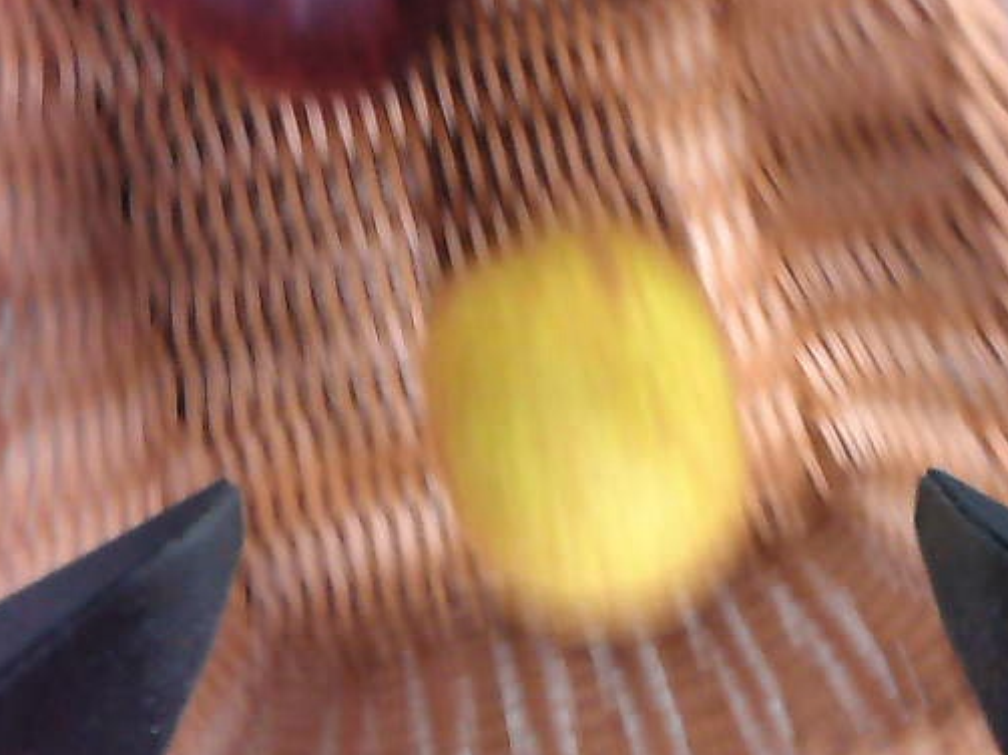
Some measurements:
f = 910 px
How far into the scene is the yellowish fruit, counting from the camera? The distance between the lens and the yellowish fruit is 6.1 inches.
How far should the jaws open to grab the yellowish fruit? The yellowish fruit measures 2.2 inches across.
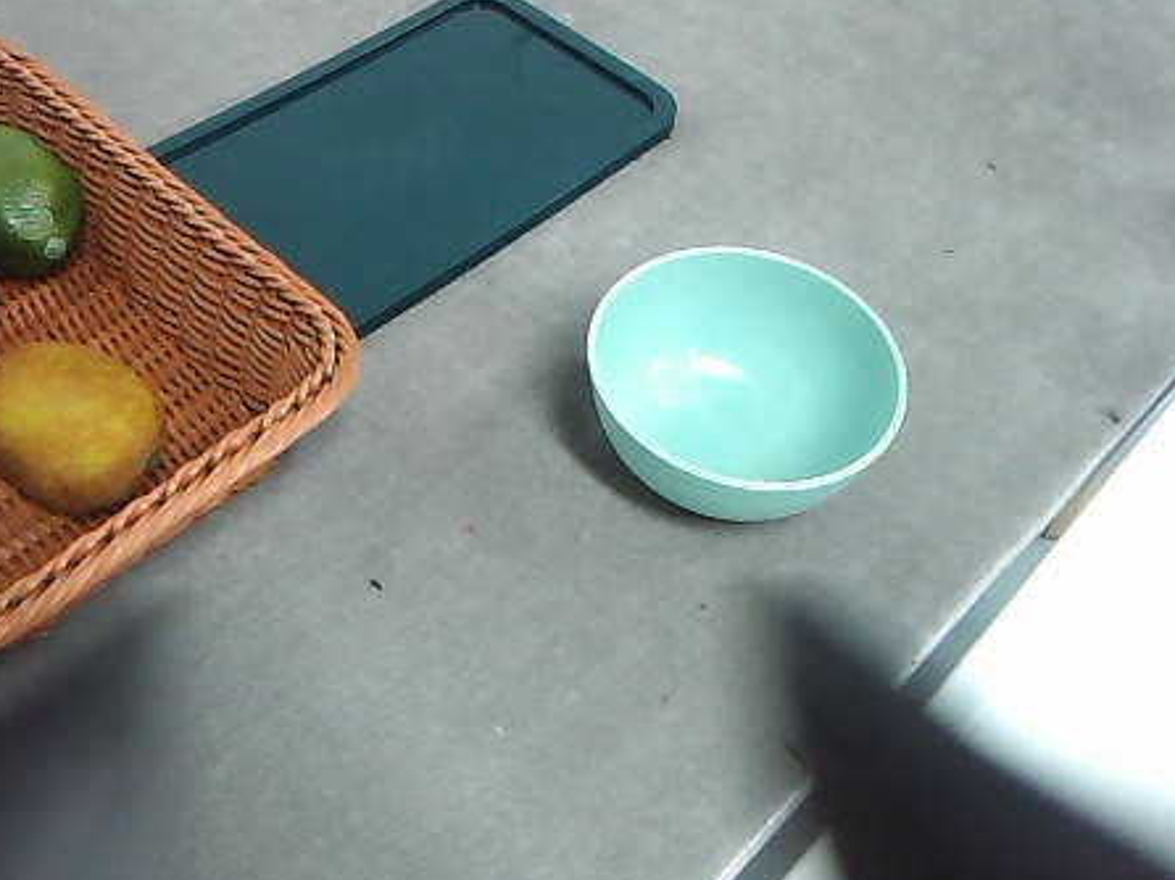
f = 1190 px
How far into the scene is the desk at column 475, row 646, counting from the camera? The distance between the lens and the desk is 16.9 inches.
How far should the jaws open to grab the bowl? The bowl measures 4.7 inches across.
